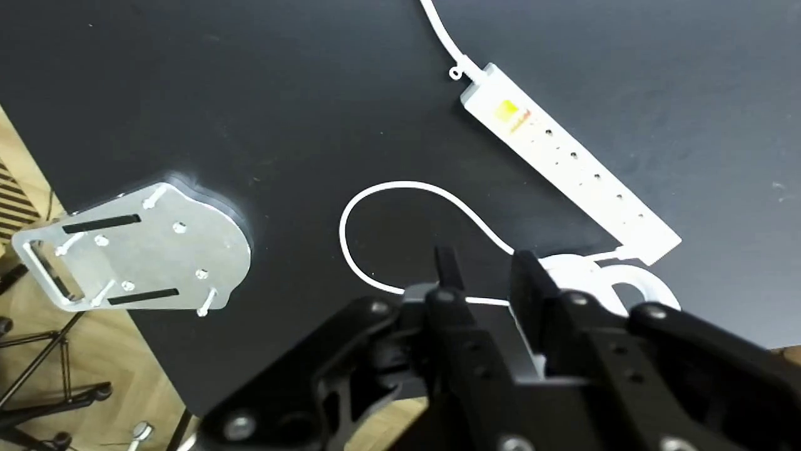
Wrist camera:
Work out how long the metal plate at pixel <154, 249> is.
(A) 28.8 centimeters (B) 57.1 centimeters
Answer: (A) 28.8 centimeters
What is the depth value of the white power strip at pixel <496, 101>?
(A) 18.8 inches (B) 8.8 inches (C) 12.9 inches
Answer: (A) 18.8 inches
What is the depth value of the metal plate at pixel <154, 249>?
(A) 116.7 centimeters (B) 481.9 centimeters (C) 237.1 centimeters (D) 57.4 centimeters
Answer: (D) 57.4 centimeters
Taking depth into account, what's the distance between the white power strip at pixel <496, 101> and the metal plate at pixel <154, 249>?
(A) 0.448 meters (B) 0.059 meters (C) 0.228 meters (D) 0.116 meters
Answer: (A) 0.448 meters
